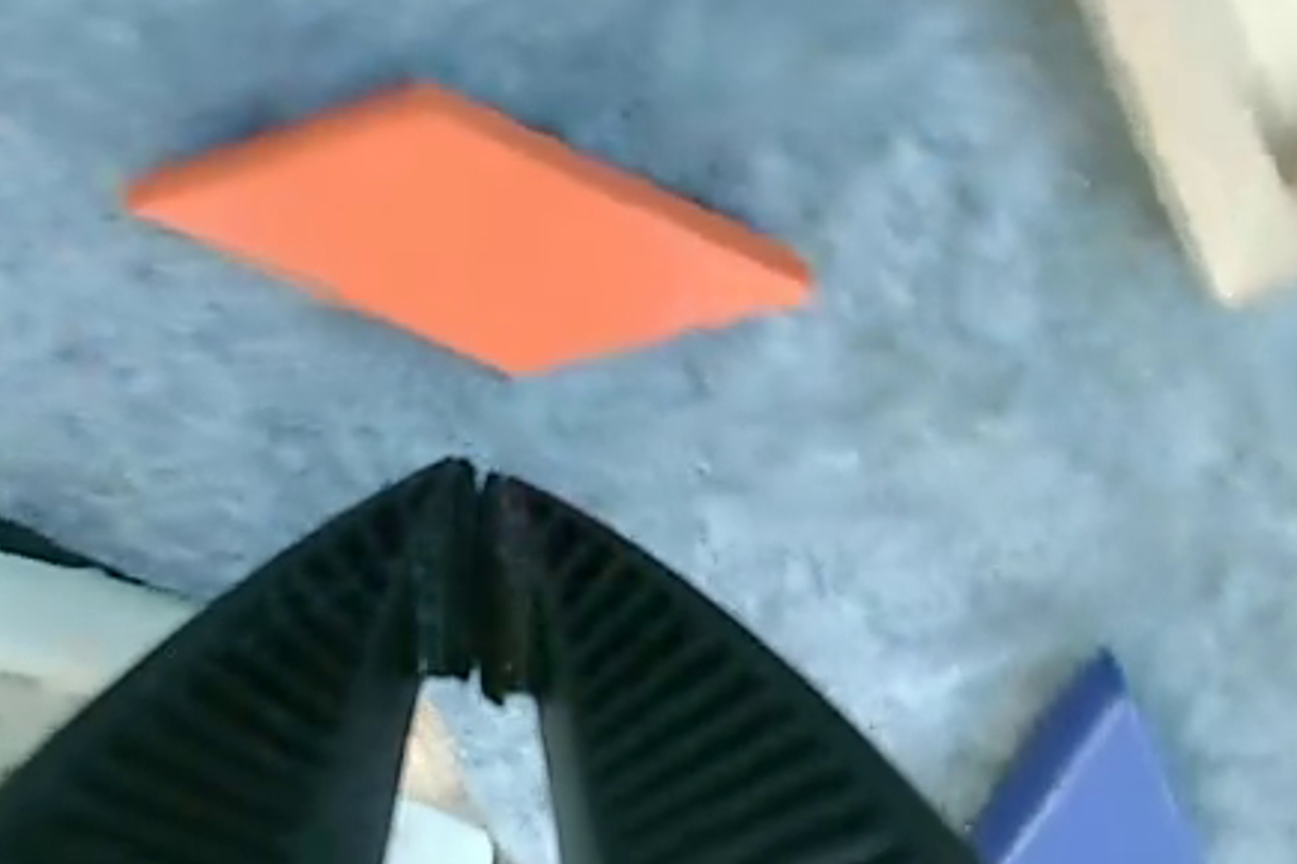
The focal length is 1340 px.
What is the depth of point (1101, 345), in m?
0.155
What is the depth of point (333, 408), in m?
0.162
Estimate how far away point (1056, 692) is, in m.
0.177
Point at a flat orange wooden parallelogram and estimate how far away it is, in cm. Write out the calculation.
Pixel: (473, 228)
Edges: (428, 338), (519, 124)
Span in pixels = √((519 − 428)² + (338 − 124)²) = 233 px
Actual span ≈ 2.6 cm
Distance from the camera = focal length × actual span ÷ span in pixels = 1340 × 2.6 ÷ 233 = 15.0 cm
